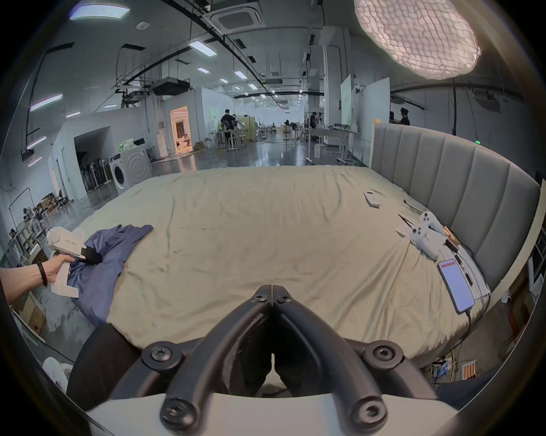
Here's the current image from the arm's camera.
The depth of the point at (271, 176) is 89.1 centimeters.
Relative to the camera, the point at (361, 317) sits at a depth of 22.2 centimeters.
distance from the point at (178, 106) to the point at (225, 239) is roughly 833.8 centimeters
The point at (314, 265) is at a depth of 34.0 centimeters.
